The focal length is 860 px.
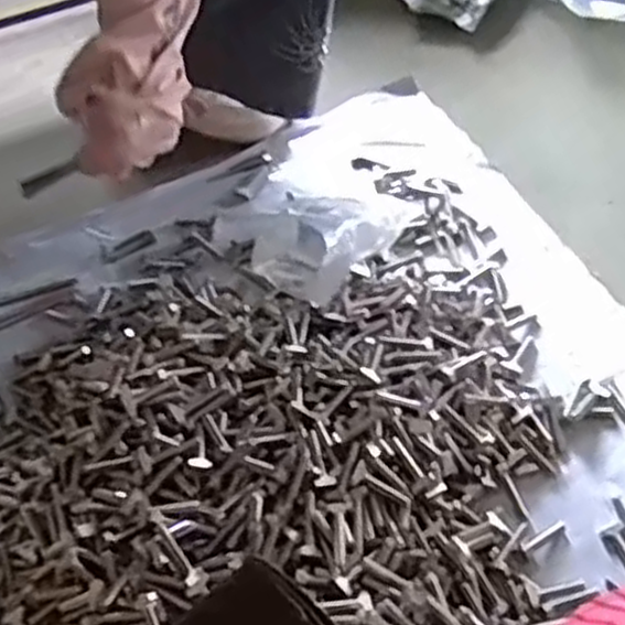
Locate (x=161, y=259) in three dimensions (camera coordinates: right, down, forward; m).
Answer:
(-0.175, -0.062, 1.019)

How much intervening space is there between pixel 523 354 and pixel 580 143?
1.146 ft

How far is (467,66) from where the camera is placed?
118.3 centimetres

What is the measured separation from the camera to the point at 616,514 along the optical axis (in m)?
0.77

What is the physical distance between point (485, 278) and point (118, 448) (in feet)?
1.39

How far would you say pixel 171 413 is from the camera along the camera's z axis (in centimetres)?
80.1

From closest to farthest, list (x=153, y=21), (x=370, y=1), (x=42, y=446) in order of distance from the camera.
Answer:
(x=153, y=21)
(x=42, y=446)
(x=370, y=1)

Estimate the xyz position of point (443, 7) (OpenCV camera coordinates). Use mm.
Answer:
(187, -435, 1197)

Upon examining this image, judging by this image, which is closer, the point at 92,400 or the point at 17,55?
the point at 92,400

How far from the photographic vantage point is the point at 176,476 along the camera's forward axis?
30.19 inches

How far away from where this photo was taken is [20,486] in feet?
2.73

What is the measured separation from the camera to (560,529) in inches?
30.24

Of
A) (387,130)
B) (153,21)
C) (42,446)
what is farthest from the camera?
(387,130)

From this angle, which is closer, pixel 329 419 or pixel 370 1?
pixel 329 419

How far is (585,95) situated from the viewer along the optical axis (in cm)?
113.4

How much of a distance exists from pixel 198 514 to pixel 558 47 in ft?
2.74

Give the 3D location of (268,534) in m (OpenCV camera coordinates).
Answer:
(-0.035, 0.181, 0.711)

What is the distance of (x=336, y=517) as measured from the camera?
2.353ft

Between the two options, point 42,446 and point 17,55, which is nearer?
point 42,446

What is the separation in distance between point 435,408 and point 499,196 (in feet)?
1.09

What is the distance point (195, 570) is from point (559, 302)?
18.20 inches

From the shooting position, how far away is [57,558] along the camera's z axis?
0.77 metres

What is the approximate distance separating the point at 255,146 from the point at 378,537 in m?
0.58
